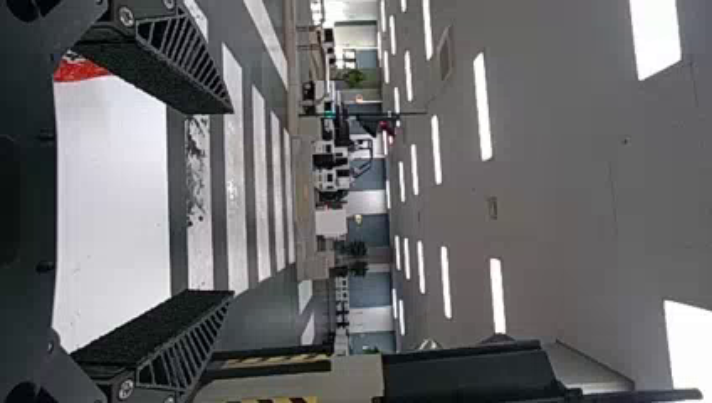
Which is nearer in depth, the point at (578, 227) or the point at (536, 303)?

The point at (578, 227)

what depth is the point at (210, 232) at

About 274 centimetres

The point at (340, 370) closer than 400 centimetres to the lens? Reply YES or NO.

YES

